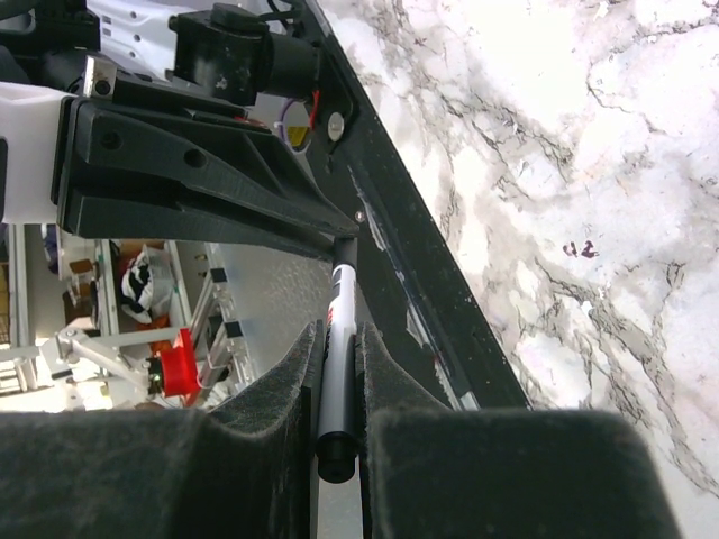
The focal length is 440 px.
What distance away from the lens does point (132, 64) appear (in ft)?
1.357

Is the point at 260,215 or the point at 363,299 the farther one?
the point at 363,299

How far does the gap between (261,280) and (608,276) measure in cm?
53.4

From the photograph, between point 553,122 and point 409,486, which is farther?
point 553,122

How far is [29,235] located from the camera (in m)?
2.056

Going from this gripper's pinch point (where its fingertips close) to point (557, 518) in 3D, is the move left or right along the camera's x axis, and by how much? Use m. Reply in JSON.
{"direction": "right", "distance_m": 0.019}

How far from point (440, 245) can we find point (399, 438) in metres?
0.335

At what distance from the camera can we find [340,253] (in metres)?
0.206

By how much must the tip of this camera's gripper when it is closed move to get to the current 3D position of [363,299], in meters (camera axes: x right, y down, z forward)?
(0.006, 0.008, 0.303)

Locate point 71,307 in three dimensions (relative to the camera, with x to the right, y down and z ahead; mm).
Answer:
(-1396, 165, 2086)

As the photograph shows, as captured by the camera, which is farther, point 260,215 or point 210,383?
point 210,383

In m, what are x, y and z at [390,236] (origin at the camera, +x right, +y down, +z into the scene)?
(0.026, -0.034, 0.414)

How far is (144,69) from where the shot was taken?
41.5 centimetres

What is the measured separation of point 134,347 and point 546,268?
6.859ft

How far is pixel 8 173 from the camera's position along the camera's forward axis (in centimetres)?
17.9

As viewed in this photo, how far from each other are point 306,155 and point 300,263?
135 mm

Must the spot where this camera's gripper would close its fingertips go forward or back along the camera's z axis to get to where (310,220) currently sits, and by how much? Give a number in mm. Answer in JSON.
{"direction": "forward", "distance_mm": 61}

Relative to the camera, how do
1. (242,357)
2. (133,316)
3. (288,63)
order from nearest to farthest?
(288,63)
(242,357)
(133,316)

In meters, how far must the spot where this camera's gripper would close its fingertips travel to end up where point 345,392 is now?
0.041

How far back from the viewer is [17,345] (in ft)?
5.803

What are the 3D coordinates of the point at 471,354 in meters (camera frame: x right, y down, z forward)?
(0.084, 0.063, 0.341)

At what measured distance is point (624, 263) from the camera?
9.47 inches

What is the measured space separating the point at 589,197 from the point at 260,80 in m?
0.344

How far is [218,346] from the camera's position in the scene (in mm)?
832

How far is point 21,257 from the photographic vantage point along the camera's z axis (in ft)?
6.230

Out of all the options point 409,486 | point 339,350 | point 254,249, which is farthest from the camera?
point 254,249

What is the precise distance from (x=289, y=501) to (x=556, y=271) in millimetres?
249
